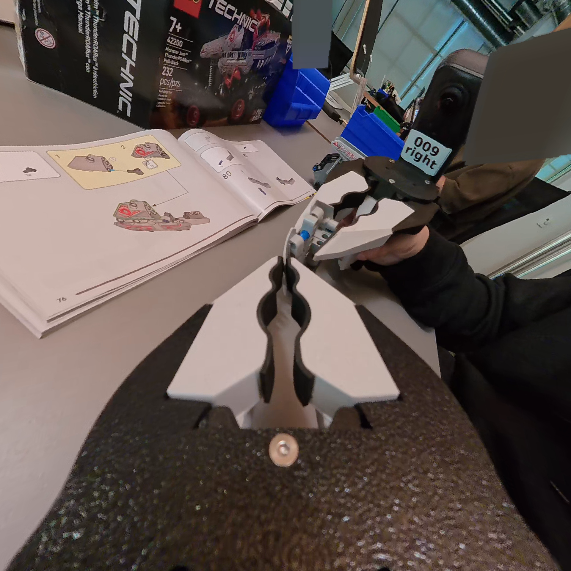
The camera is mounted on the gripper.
How much farther from the camera is the point at <551, 353> than the assembly located at <304, 230>? Use m.

The point at <551, 353> sits 0.100 metres further back.

How much farther from the camera is the point at <524, 272> than the point at <469, 384>? Use m.

The point at <524, 272> sits 2.671 metres further back.

How much farther from the camera is the point at <15, 387> than the point at <398, 436>? Use m.

The point at <15, 387> sits 0.047 metres further back.

How much farther from the camera is the point at <321, 251> than the point at <427, 401>? Use m.

The point at <321, 251> sits 0.096 metres further back.

